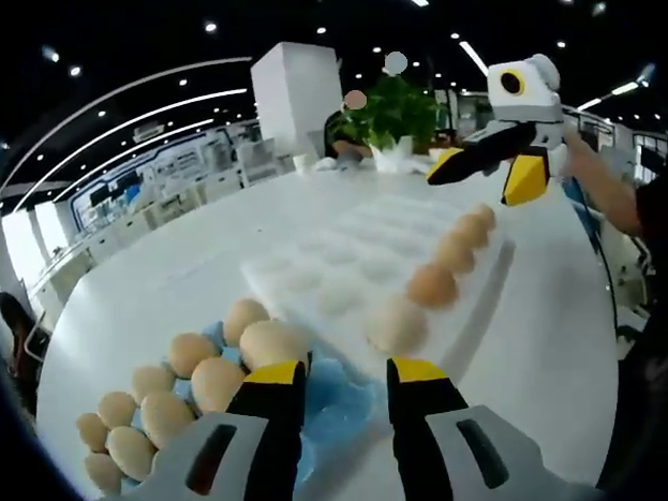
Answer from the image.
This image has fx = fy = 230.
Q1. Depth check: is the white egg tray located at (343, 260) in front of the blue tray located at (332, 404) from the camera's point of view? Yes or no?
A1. No.

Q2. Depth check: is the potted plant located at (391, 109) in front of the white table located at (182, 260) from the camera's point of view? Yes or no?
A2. No.

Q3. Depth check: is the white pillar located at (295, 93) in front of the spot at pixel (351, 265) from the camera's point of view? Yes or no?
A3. No.

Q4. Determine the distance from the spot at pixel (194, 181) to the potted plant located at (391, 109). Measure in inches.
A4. 107.1 in.

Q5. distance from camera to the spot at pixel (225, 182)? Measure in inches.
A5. 93.4 in.

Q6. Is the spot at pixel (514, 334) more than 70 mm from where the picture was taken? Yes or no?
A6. Yes.

